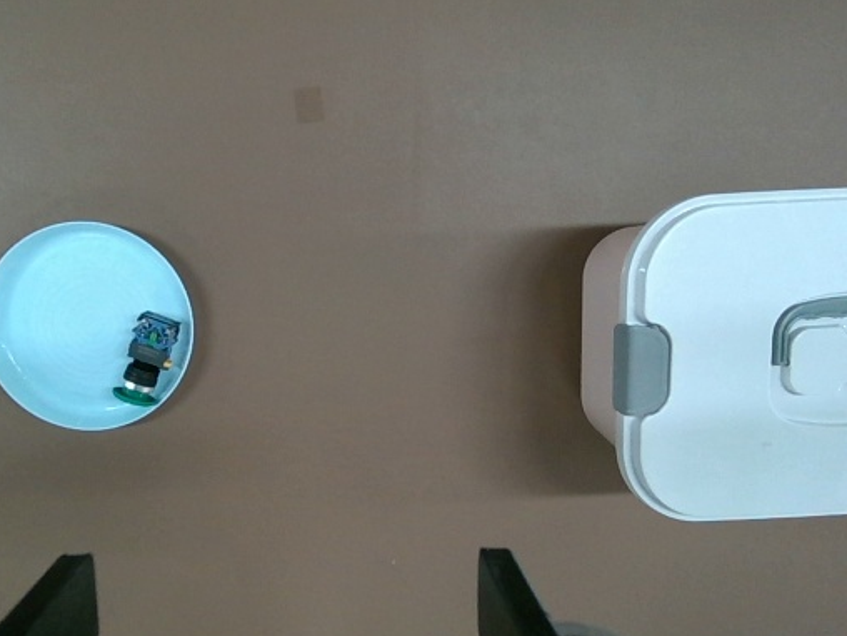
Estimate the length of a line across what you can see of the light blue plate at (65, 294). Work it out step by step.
Physical size ≈ 18.3 cm
Opposite edges: (86, 222), (86, 429)
Apparent size = 429 − 222 = 207 px
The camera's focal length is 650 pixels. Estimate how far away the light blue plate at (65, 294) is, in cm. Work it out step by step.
Depth = focal length × physical size / apparent size = 650 × 18.3 / 207 = 57.5 cm
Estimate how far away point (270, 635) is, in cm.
62.6
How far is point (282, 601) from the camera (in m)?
0.622
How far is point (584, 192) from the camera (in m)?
0.578
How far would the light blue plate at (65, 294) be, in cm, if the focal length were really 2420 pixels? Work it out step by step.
Depth = focal length × physical size / apparent size = 2420 × 18.3 / 207 = 213.9 cm
